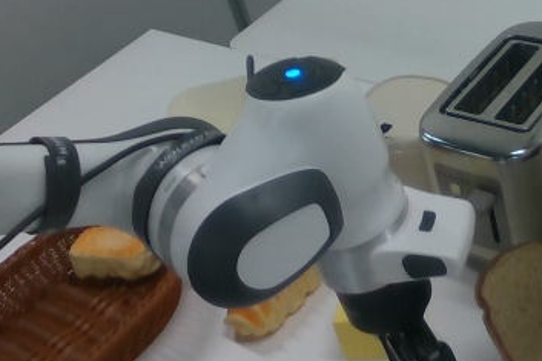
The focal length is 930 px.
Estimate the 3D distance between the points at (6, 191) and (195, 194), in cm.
12.2
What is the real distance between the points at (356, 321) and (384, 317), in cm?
2.6
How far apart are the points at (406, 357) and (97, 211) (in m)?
0.274
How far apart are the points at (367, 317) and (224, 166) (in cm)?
19.1
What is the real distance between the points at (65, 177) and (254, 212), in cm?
14.2
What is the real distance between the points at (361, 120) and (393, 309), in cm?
16.9
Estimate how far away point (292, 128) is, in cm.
61.9
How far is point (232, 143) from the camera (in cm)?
62.5
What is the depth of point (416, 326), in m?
0.738
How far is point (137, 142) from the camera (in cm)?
68.2
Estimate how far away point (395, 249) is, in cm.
67.8
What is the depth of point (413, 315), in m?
0.733
